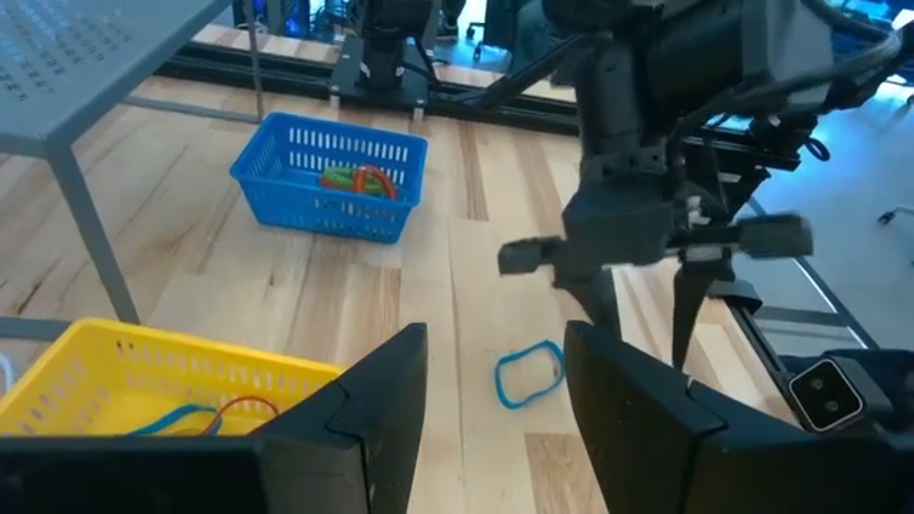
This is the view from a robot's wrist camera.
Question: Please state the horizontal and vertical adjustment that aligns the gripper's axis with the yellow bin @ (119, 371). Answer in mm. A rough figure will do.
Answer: Left by 209 millimeters, down by 96 millimeters

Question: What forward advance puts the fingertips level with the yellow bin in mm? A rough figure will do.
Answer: 131 millimeters

